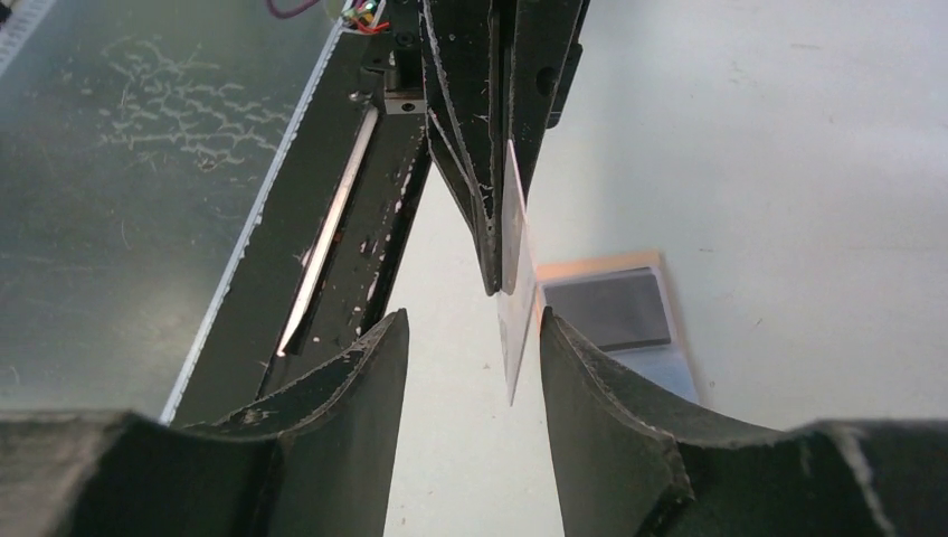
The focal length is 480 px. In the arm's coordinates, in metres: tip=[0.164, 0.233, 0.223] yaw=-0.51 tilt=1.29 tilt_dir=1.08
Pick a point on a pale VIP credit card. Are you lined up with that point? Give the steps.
Pale VIP credit card: at (518, 273)
Where the gripper would land, going straight down: (495, 406)
Gap right in the picture: about 0.015 m
Gap up in the picture: about 0.021 m
Picture right, in the arm's axes = (cos(yaw), sin(yaw)) = (cos(-0.51), sin(-0.51)) = (0.873, -0.488)
Picture up, in the arm's axes = (-sin(yaw), cos(yaw)) = (0.488, 0.873)
Move = gap right * picture right + gap up * picture up = 0.015 * (0.873, -0.488) + 0.021 * (0.488, 0.873) = (0.023, 0.011) m
New position = tip + move = (0.164, 0.233) + (0.023, 0.011) = (0.187, 0.244) m
Distance to move = sqrt(0.023^2 + 0.011^2) = 0.025 m
Lined up (within 0.02 m)? 0.025 >= 0.02, so no
